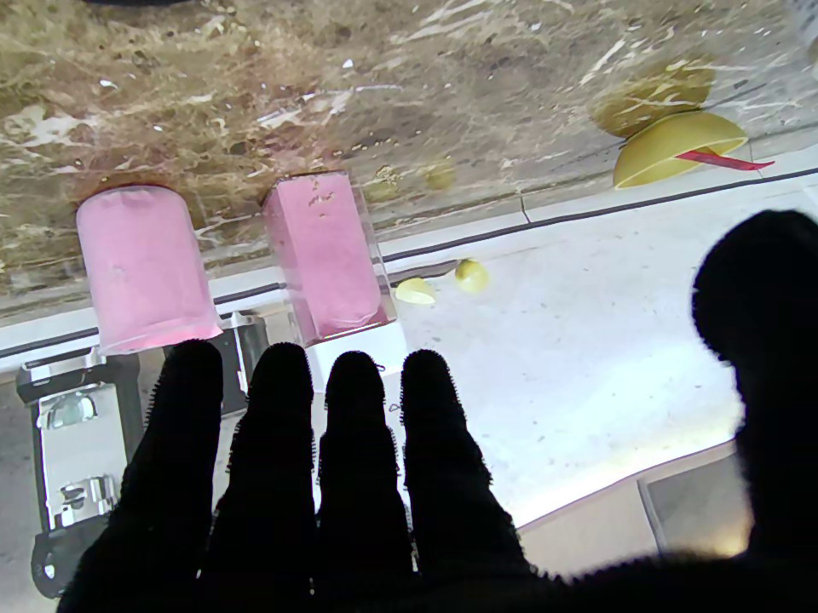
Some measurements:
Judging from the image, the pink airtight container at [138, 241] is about 8.3 cm long.
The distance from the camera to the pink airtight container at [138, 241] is 23.5 cm.
